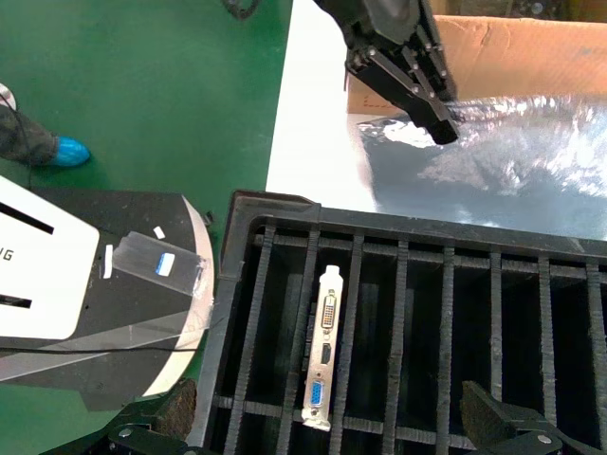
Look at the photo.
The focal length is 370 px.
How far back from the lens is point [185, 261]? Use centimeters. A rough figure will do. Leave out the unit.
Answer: 92
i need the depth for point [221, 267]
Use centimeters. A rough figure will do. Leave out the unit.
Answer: 30
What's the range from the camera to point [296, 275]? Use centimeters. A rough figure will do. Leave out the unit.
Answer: 41
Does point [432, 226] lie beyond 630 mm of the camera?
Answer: No
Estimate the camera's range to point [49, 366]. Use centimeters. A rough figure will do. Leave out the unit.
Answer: 86
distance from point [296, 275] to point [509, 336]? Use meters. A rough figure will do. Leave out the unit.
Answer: 0.22
